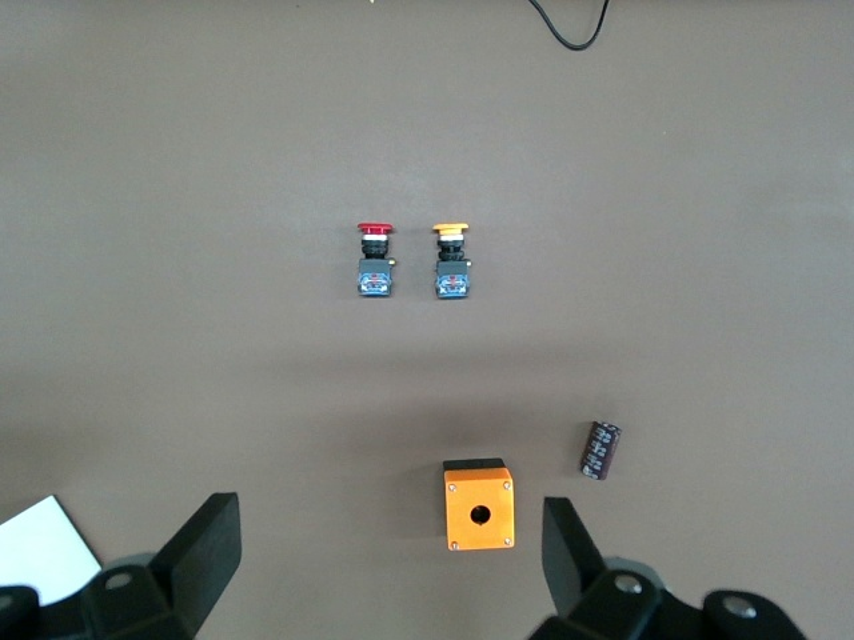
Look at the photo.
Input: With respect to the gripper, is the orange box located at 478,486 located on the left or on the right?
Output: Right.
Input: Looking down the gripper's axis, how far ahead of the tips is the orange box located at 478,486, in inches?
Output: 14.6 inches.
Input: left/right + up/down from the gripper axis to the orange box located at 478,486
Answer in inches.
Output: Right by 2.6 inches, then down by 6.3 inches.
